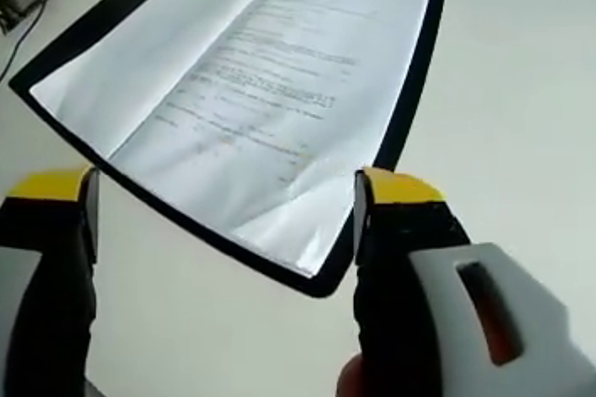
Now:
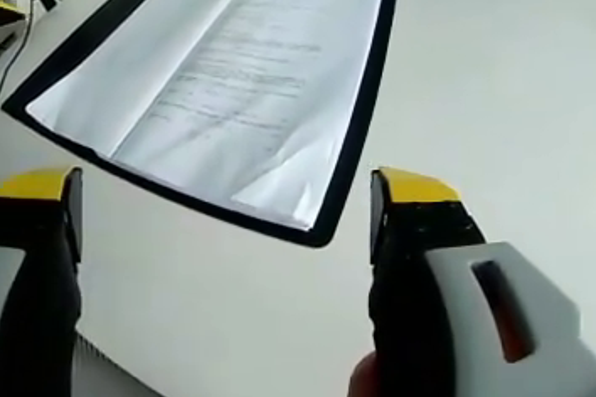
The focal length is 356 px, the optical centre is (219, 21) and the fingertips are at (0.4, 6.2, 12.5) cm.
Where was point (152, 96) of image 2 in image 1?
[161, 95]
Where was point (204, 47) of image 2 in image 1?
[224, 45]
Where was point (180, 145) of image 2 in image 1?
[186, 158]
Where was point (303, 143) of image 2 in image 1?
[321, 177]
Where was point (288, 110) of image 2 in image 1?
[310, 133]
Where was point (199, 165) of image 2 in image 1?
[203, 186]
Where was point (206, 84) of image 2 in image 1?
[221, 89]
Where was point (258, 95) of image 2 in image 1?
[279, 110]
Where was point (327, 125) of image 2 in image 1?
[351, 157]
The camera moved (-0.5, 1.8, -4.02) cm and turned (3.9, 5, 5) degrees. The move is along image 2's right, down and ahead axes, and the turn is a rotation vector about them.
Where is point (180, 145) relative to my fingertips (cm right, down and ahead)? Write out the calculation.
Match in image 1: (186, 158)
Lens distortion: small
Without the rotation = (186, 158) rotated by (-3.9, -5, -5) degrees = (167, 192)
Shift in y = 192 - 145 = 47 px
Pixels from centre = 192 - 21 = 171 px
Depth = (focal length * move down - pixels from centre * move ahead) / shift = (356 * 1.8 - 171 * (-4.02)) / 47 = (640.8 - (-687.42)) / 47 = 1328.22 / 47 = 28.3 cm
Right of the camera: about -3.2 cm
Down from the camera: about 10.4 cm
From the fingertips = (right, down, depth) - fingertips = (-3.2, 10.4, 28.3) - (0.4, 6.2, 12.5) = (-3.6, 4.2, 15.8) cm
Would the fingertips close on that exact spot? no
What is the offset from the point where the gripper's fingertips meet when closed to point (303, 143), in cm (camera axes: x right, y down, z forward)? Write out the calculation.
Match in image 1: (321, 177)
Lens distortion: too large to triangulate
Estimated depth: about 23.4 cm
Right of the camera: about 5.9 cm
Down from the camera: about 8.6 cm
From the fingertips = (right, down, depth) - fingertips = (5.9, 8.6, 23.4) - (0.4, 6.2, 12.5) = (5.5, 2.4, 10.9) cm
Would the fingertips close on that exact spot? no
